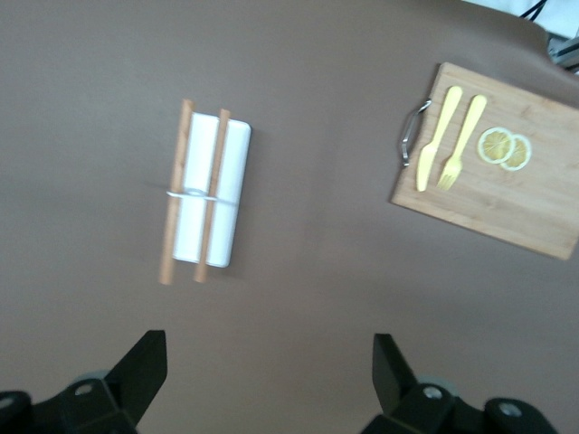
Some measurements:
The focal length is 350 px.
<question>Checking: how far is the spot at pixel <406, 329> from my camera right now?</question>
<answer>Approximately 62.5 centimeters</answer>
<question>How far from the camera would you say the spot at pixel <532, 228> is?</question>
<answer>Approximately 60.4 centimeters</answer>
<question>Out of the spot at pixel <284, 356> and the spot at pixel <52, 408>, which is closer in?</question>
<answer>The spot at pixel <52, 408></answer>
